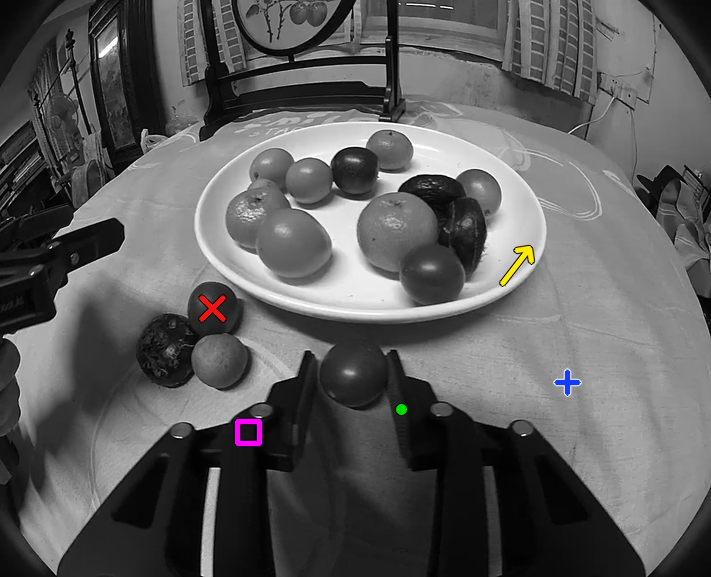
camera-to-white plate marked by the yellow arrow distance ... 13.7 centimeters
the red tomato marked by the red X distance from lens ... 12.6 centimeters
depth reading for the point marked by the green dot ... 8.5 centimeters
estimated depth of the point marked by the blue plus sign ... 10.6 centimeters
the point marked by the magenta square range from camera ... 6.6 centimeters
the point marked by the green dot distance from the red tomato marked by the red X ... 10.2 centimeters
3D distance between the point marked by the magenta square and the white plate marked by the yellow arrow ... 16.6 centimeters
